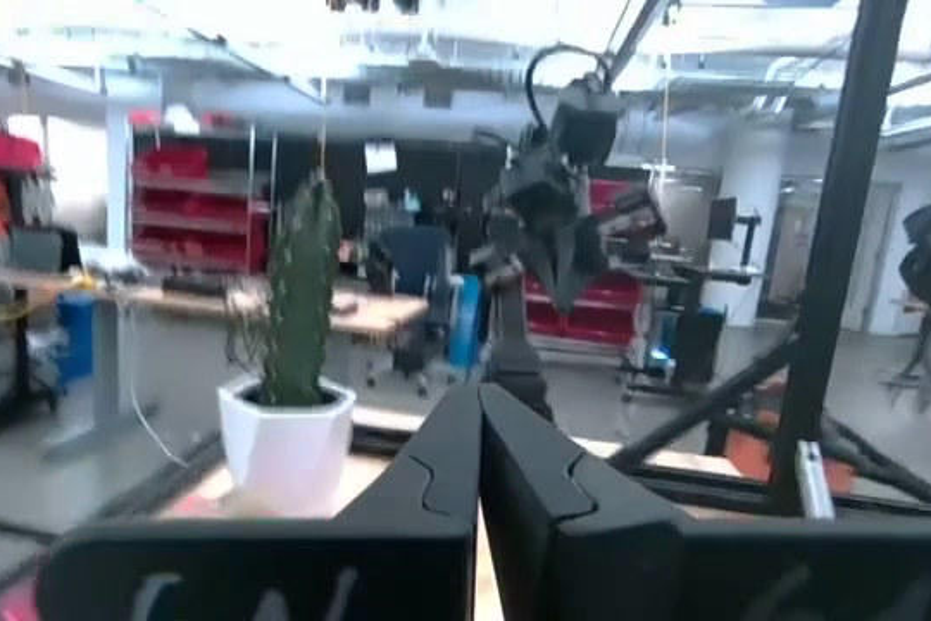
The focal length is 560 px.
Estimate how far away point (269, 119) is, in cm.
550.3
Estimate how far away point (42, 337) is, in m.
3.46
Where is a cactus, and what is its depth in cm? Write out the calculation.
Pixel: (309, 232)
Edges: (270, 289), (331, 295)
Span in the image = sqrt((331 - 270)^2 + (295 - 289)^2) = 61 px
Physical span ≈ 6.2 cm
Depth = focal length * physical span / span in the image = 560 * 6.2 / 61 = 56.9 cm
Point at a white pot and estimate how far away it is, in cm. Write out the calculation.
Pixel: (287, 442)
Edges: (225, 444), (348, 450)
Span in the image = sqrt((348 - 225)^2 + (450 - 444)^2) = 123 px
Physical span ≈ 12.9 cm
Depth = focal length * physical span / span in the image = 560 * 12.9 / 123 = 58.7 cm
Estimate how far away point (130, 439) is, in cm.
294.5
